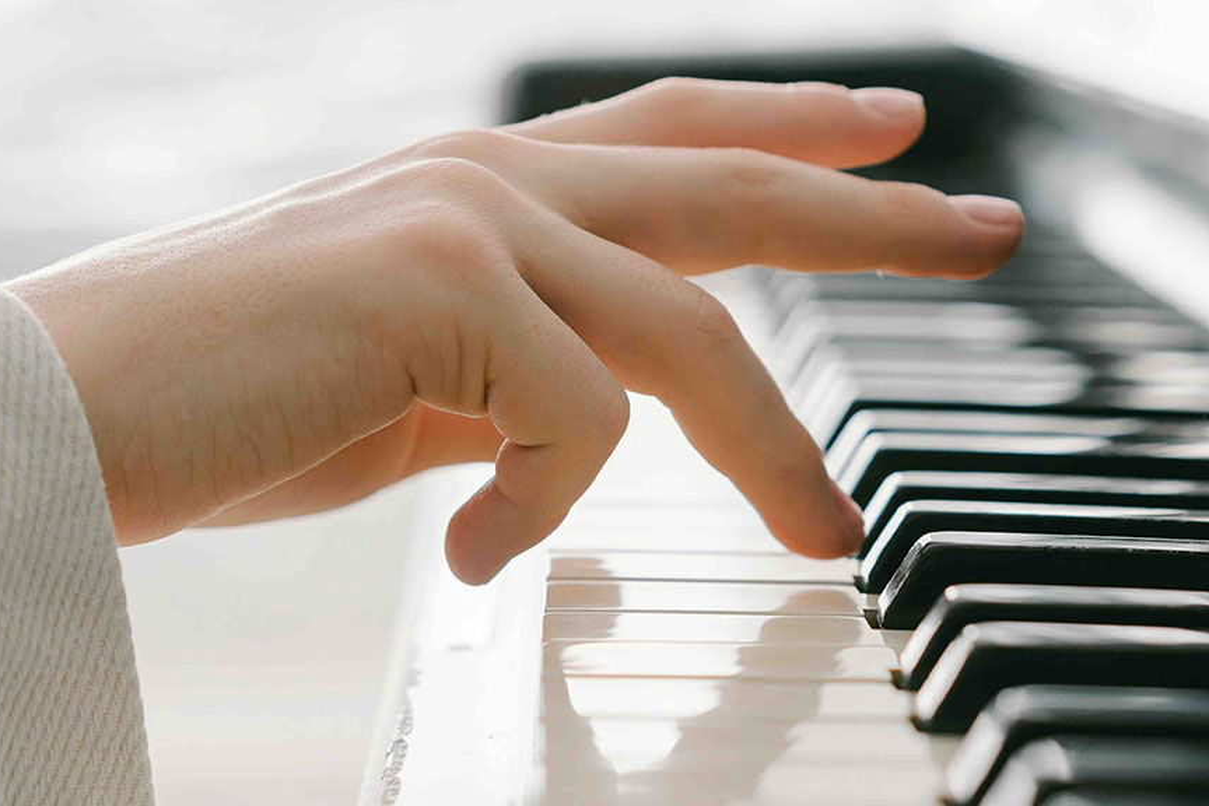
Prompt: Say the depth of the white piano key at <745, 742>.
Response: The white piano key at <745, 742> sits 296 millimeters from the camera.

